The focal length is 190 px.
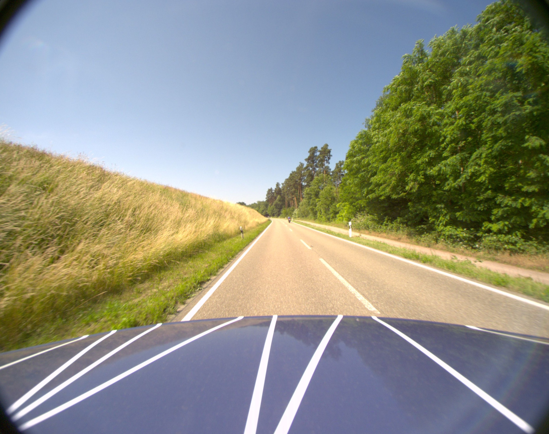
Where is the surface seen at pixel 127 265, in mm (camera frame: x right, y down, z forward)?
(-3655, 1141, 4747)

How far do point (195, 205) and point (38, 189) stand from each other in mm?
11030

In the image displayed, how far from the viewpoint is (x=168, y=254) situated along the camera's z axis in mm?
6620

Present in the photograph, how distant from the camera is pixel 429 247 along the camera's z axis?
12.3m

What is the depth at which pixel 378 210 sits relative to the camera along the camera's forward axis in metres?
21.5

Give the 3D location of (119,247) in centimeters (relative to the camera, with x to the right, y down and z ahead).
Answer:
(-454, 81, 560)

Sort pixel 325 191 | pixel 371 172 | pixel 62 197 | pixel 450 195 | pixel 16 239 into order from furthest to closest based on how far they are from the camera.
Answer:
1. pixel 325 191
2. pixel 371 172
3. pixel 450 195
4. pixel 62 197
5. pixel 16 239

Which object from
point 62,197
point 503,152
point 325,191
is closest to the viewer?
point 62,197

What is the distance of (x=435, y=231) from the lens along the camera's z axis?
13013 millimetres

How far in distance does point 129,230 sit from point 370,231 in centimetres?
2042

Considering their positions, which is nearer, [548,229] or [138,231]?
[138,231]

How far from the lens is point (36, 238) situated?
4.37 meters

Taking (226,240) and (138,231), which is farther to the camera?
(226,240)

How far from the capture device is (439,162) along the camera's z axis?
32.9 ft

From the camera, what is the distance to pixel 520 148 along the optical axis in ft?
23.4

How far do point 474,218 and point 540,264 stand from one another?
2843mm

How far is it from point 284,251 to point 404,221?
1162 cm

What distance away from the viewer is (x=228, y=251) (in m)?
9.02

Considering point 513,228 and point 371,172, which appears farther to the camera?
point 371,172

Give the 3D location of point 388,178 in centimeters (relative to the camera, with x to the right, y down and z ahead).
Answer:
(717, -262, 1230)

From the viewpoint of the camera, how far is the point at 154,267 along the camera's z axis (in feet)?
19.3

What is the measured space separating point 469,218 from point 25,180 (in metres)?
17.8

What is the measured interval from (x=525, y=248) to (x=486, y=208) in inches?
83.4
